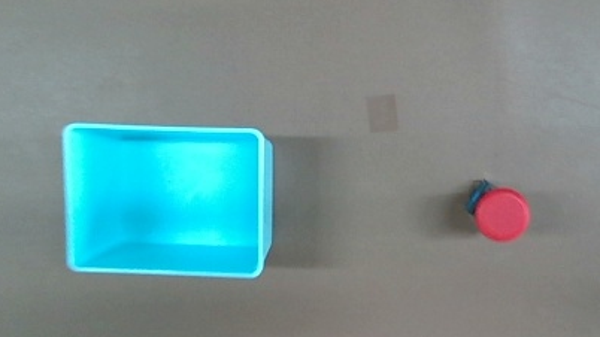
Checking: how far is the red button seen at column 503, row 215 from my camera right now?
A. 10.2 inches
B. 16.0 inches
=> B. 16.0 inches
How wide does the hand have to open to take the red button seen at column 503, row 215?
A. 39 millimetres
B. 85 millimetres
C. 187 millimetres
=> A. 39 millimetres
